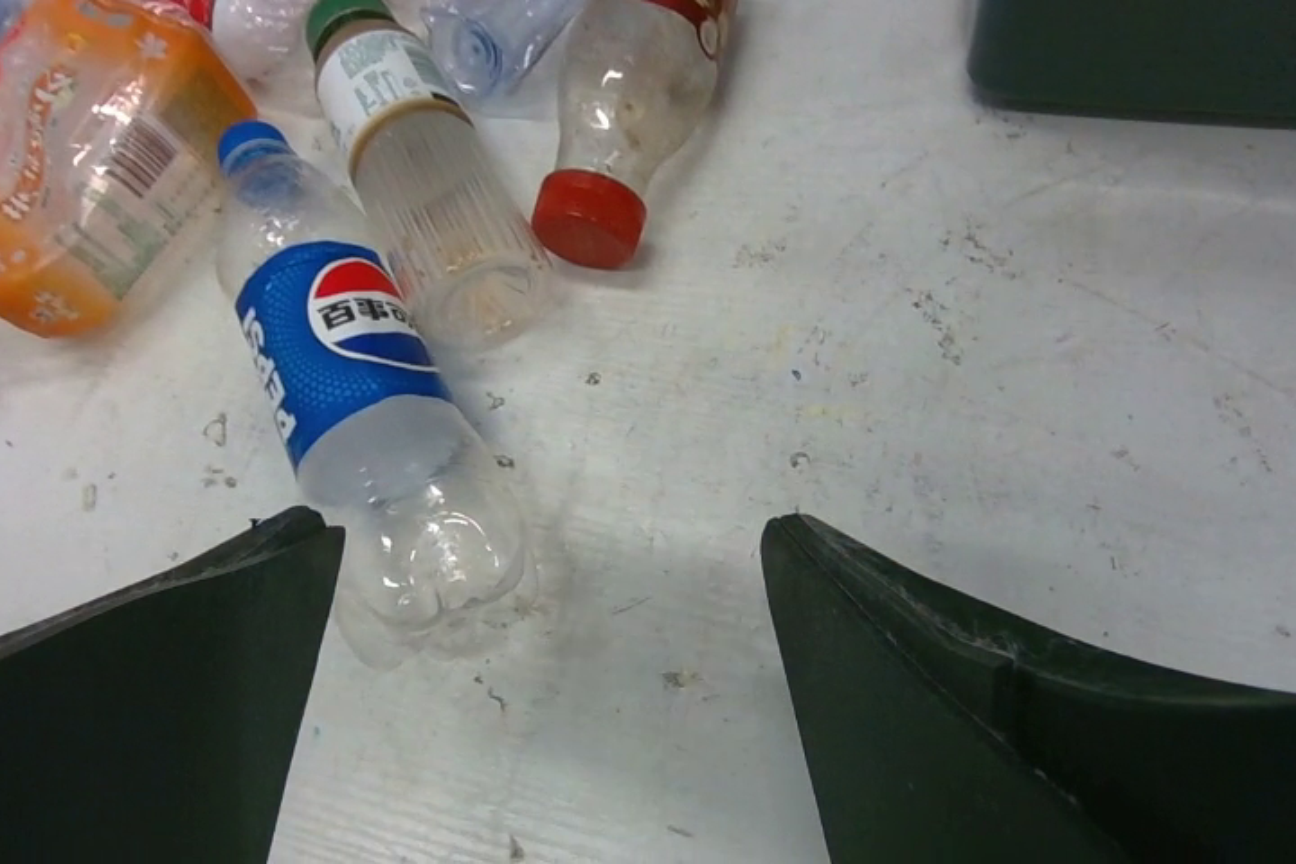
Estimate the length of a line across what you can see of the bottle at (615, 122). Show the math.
Actual size ≈ 4.8 cm
Edge pixels: (560, 110), (685, 139)
Size in pixels = √((685 − 560)² + (139 − 110)²) = 128 px
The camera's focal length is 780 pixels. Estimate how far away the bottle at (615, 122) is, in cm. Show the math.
Depth = focal length × actual size / size in pixels = 780 × 4.8 / 128 = 29.2 cm
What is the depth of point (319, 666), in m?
0.268
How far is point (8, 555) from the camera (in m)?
0.314
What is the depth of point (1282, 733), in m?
0.044
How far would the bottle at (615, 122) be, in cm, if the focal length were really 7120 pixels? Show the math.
Depth = focal length × actual size / size in pixels = 7120 × 4.8 / 128 = 267.0 cm
